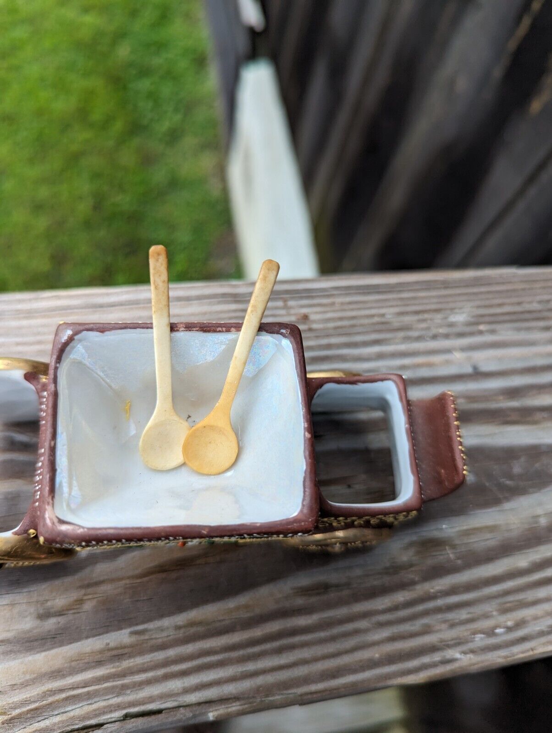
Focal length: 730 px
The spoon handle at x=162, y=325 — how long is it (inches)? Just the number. 1.7
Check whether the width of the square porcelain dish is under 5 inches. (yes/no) Yes.
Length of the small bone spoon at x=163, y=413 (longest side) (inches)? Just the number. 2.5
